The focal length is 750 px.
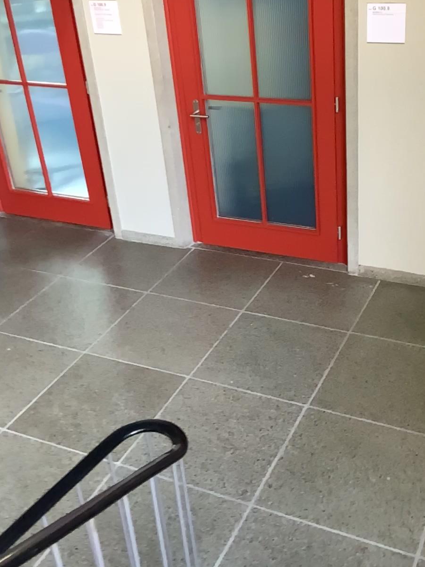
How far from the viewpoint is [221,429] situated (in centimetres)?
374

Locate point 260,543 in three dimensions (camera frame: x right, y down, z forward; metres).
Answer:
(0.20, 1.05, 3.12)

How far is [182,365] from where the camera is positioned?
420 cm

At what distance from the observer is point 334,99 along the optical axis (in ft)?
14.3

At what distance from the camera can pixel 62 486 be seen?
7.16 feet

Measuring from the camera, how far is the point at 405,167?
4.35m

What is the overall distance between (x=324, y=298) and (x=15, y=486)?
6.93ft

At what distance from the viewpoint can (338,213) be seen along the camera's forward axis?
15.6 feet

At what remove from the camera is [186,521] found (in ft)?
7.98

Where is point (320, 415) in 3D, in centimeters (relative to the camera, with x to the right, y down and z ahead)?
(54, 65, 375)

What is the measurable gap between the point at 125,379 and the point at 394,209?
1.89 metres

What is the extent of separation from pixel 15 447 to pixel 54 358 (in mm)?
719

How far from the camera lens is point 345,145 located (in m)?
4.44

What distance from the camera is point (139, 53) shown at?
479 centimetres

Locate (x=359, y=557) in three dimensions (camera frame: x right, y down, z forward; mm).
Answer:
(583, 1080, 3006)
